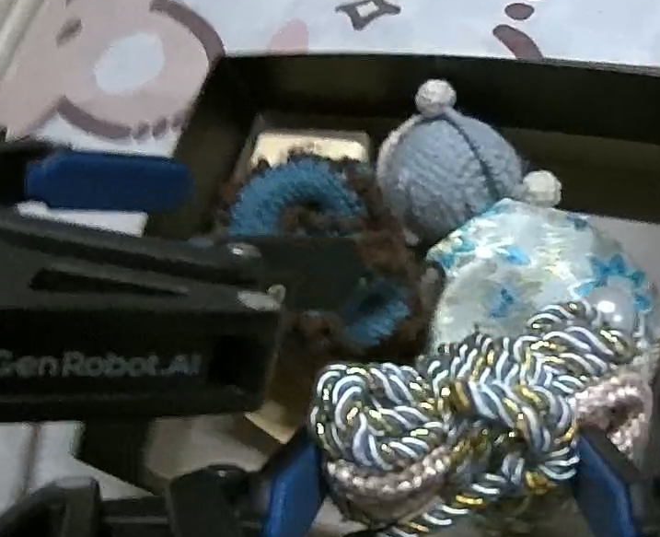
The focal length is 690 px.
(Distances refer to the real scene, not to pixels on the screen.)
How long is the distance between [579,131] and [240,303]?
187mm

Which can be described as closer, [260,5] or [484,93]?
[484,93]

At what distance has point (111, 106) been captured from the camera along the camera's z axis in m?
0.40

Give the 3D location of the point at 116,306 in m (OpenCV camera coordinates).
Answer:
(-0.033, 0.006, 0.101)

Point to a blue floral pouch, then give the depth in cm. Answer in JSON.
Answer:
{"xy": [535, 270], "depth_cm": 22.3}

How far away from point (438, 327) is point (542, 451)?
106 millimetres

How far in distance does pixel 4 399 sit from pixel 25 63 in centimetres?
46.5

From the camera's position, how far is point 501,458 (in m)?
0.13

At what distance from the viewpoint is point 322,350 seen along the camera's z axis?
0.710 ft

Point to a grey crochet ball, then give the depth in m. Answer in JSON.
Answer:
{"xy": [452, 178], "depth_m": 0.238}

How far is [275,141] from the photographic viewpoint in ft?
0.99

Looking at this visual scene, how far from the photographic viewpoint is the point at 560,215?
0.23m

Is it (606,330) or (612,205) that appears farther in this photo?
(612,205)

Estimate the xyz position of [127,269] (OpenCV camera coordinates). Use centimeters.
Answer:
(-3.4, 0.0, 11.0)

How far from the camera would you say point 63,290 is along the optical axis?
0.10 m

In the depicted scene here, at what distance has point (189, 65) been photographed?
0.39m

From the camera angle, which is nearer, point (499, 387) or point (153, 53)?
point (499, 387)

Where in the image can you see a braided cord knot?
[461, 403]

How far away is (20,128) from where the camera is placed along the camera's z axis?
1.462ft

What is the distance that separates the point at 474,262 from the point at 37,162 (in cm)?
14.3
